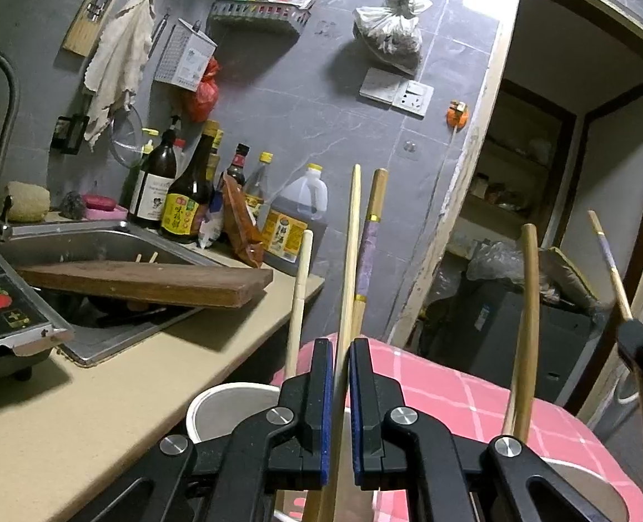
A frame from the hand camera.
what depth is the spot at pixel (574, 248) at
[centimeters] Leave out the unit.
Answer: 146.1
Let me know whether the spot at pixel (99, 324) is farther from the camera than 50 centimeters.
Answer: no
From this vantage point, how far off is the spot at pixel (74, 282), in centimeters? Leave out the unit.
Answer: 32.3
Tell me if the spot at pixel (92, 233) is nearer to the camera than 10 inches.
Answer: no
